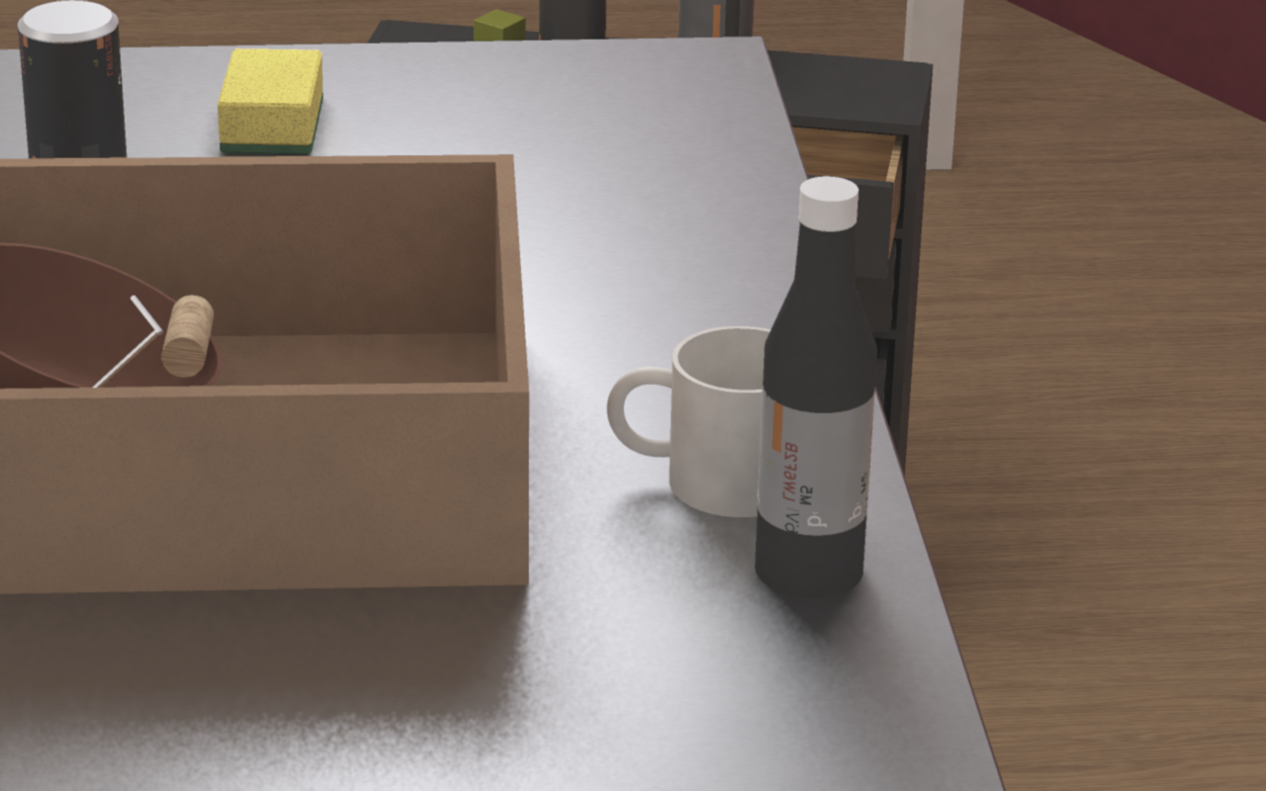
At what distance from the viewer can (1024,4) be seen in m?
4.97

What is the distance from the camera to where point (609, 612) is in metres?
1.70

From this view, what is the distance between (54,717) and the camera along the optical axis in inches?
63.36

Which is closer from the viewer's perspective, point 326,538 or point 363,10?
point 326,538

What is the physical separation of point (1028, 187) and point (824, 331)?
2.79 meters

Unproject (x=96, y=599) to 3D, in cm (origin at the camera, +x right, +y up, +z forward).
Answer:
(-28.9, -11.0, 170.6)

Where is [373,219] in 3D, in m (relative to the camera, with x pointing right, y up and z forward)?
(-0.158, 0.108, 1.934)

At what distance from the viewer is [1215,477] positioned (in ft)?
12.15

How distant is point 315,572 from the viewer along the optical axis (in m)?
1.72

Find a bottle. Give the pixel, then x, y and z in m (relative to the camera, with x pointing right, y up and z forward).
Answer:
[817, 409], at (0.097, -0.008, 1.664)

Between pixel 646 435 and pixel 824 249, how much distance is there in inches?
10.76

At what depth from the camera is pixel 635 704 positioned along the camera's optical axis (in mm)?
1629

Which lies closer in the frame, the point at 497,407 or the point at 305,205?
the point at 497,407

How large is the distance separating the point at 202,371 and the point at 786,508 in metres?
0.36

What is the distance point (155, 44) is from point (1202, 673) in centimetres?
211.9

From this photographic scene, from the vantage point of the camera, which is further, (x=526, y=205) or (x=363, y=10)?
(x=363, y=10)

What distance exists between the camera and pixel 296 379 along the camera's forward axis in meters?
1.92

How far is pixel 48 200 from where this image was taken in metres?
1.92

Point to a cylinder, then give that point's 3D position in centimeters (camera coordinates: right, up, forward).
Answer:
[187, 336], at (-24.8, 3.3, 176.2)
